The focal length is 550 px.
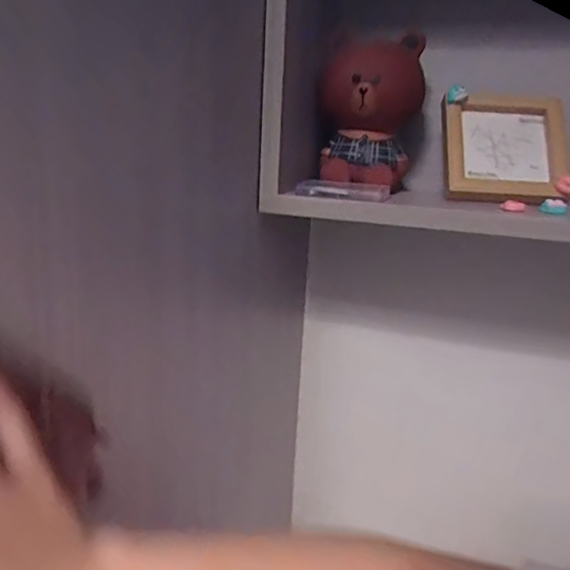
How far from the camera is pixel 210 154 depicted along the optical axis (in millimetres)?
431

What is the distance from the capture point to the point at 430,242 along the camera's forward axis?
50.4cm

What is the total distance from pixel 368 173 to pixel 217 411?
29.5 centimetres

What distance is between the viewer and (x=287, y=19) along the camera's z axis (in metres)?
0.492

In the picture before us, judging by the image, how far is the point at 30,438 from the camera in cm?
24.2

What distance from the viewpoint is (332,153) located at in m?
0.599

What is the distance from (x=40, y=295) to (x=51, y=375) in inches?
1.53

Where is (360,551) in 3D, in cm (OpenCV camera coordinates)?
(4.7, 16.7, 34.3)

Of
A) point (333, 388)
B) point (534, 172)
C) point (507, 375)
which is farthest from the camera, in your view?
point (333, 388)

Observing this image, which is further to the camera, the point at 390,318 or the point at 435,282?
the point at 390,318

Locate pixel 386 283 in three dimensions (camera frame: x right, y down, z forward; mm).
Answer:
(117, -1, 633)

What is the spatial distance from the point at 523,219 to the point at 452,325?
9.73 inches

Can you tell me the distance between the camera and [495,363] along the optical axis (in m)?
0.691

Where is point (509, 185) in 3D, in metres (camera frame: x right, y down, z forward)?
(0.220, -0.098, 0.537)

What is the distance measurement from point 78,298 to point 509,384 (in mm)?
578

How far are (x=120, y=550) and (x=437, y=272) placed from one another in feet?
1.333

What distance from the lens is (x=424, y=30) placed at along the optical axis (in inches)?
20.89

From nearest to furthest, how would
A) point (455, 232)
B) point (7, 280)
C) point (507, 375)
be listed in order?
point (7, 280) < point (455, 232) < point (507, 375)

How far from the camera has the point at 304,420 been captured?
783 millimetres

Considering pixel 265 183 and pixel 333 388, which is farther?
pixel 333 388

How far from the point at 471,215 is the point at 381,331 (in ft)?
0.904

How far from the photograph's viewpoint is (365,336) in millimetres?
722
